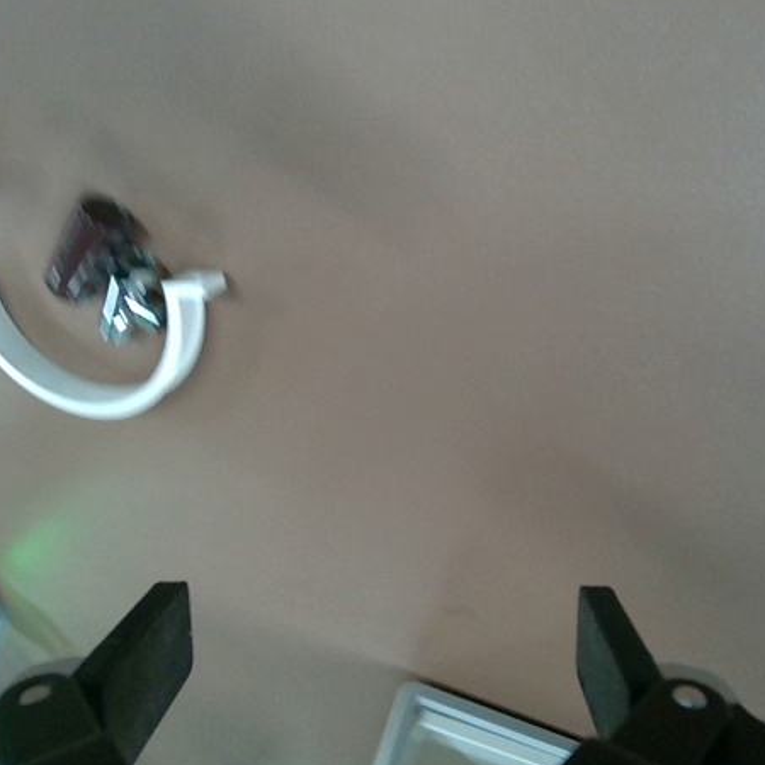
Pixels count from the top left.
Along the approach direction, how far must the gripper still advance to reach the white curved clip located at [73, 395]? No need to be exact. 11 in
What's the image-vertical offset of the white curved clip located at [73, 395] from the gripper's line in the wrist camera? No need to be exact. 1 in up
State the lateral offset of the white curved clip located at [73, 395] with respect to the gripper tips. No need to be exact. 9 in to the left
